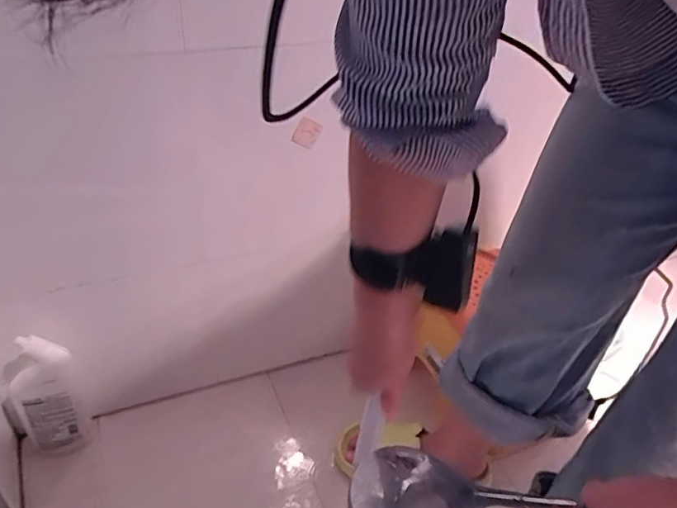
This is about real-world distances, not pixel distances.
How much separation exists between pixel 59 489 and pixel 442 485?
0.673 meters

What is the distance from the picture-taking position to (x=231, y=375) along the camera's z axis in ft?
3.123

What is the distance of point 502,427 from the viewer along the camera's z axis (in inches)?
26.39

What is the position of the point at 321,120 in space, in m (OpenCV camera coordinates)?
(-0.026, -0.190, 0.730)

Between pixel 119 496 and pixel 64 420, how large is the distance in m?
0.146

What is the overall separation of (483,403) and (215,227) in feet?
1.484

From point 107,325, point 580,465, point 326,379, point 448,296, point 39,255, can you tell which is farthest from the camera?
point 326,379

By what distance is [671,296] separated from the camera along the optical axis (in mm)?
746

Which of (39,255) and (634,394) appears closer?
(634,394)

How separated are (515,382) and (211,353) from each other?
51.3 cm

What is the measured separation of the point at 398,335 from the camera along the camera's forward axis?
1.515 feet

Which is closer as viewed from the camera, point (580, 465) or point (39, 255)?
point (580, 465)

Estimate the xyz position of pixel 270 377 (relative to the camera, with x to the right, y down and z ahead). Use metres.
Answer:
(-0.133, 0.238, 0.974)

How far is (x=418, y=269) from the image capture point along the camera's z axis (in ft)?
1.376

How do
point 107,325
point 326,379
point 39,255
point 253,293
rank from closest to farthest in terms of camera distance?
point 39,255 → point 107,325 → point 253,293 → point 326,379

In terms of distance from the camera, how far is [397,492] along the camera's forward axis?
336 mm

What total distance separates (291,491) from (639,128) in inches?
27.04

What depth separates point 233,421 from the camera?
908 millimetres

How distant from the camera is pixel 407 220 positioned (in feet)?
1.312

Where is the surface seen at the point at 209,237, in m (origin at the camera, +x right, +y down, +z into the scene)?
(-0.197, -0.025, 0.763)

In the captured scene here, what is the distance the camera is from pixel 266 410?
36.44 inches

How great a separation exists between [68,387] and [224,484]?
294 millimetres

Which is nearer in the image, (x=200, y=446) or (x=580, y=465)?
(x=580, y=465)
